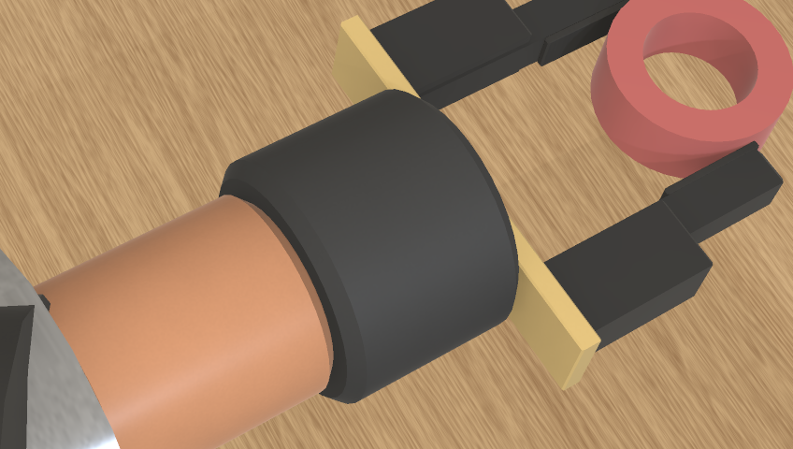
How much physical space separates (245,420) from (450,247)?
0.063 m

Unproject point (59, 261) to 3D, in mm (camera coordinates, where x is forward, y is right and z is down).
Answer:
(1618, -301, 33)

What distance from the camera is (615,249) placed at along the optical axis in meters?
0.457

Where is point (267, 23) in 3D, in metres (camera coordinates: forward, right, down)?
(1.739, -0.123, -0.193)

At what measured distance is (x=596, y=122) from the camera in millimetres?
1692

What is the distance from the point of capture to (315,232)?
419 mm

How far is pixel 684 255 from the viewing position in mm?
458

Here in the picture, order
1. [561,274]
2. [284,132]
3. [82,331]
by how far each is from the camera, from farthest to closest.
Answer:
[284,132], [561,274], [82,331]

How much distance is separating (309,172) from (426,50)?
0.068 metres

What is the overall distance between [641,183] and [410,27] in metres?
1.200

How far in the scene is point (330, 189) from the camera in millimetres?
425

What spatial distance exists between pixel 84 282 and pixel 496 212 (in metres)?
0.099

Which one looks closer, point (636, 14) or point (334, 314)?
point (334, 314)

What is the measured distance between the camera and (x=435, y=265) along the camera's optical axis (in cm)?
42.8

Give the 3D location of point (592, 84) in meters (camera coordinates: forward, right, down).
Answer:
(0.501, 0.054, -0.039)

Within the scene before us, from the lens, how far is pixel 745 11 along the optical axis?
19.67 inches

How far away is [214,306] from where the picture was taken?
16.28 inches

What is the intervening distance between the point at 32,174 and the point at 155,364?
1286mm

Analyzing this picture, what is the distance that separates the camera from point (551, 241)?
64.27 inches

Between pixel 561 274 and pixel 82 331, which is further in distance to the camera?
pixel 561 274

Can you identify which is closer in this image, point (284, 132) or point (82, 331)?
point (82, 331)

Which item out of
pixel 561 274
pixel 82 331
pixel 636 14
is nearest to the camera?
pixel 82 331

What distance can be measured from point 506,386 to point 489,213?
1.143 m
